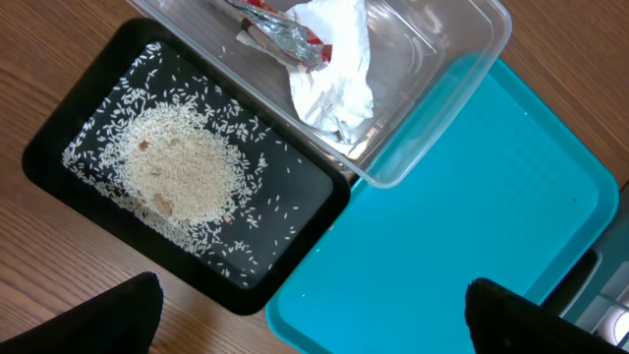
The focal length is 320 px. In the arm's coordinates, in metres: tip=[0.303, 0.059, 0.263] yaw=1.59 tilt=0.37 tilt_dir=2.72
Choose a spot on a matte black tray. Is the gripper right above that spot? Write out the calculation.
Matte black tray: pixel (141, 32)
Going straight down, the gripper lands at: (276, 177)
Gap right in the picture: about -0.134 m
Gap up in the picture: about 0.148 m
Picture right, in the arm's axes = (cos(yaw), sin(yaw)) = (cos(1.59), sin(1.59)) = (-0.019, 1.000)
Picture up, in the arm's axes = (-sin(yaw), cos(yaw)) = (-1.000, -0.019)
Move = gap right * picture right + gap up * picture up = -0.134 * (-0.019, 1.000) + 0.148 * (-1.000, -0.019) = (-0.145, -0.137) m
New position = tip + move = (0.303, 0.059) + (-0.145, -0.137) = (0.158, -0.078) m
Length of the move = sqrt((-0.145)^2 + (-0.137)^2) = 0.199 m
Lined up (within 0.02 m)? 0.199 >= 0.02, so no
